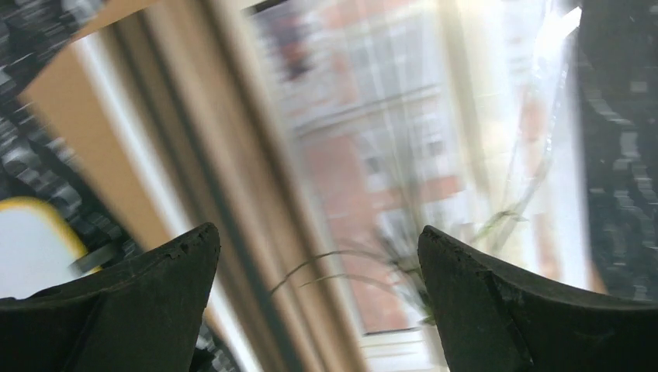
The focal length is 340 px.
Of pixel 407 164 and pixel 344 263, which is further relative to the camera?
pixel 344 263

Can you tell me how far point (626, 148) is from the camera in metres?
0.20

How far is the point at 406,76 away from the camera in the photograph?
20.4 cm

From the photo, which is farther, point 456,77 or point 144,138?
point 144,138

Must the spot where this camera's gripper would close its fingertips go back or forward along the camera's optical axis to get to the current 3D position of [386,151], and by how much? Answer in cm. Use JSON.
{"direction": "forward", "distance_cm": 7.5}

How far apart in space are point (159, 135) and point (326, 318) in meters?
0.20

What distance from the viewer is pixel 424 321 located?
27.2 cm

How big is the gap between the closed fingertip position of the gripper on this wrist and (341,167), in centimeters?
9.3

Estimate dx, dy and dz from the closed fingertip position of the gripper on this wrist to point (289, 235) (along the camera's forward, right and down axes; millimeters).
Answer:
(116, -24, 19)

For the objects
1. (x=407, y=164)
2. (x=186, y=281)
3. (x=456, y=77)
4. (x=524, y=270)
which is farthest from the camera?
(x=407, y=164)

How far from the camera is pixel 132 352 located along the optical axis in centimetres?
8.1

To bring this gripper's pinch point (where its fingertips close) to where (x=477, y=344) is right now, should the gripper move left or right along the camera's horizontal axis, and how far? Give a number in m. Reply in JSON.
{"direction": "right", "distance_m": 0.045}

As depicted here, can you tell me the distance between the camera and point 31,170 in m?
0.29

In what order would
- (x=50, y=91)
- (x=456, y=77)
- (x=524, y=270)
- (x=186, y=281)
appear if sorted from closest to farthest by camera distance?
(x=524, y=270), (x=186, y=281), (x=456, y=77), (x=50, y=91)

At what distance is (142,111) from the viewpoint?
249mm

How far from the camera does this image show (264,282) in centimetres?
29.0

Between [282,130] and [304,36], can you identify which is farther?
[282,130]

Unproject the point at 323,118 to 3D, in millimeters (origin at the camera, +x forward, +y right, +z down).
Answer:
(224, 1, -47)

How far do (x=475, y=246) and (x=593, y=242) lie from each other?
0.08 metres

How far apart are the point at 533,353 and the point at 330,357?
273 mm

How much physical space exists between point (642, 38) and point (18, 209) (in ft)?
1.42

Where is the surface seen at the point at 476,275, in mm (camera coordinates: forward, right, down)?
(93, 43, 24)

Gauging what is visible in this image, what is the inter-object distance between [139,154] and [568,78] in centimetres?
29.8

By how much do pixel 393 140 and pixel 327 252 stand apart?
102mm

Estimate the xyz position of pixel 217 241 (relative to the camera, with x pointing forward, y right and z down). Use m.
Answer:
(0.147, -0.046, 0.023)

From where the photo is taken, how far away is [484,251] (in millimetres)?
238

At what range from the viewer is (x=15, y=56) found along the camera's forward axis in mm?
253
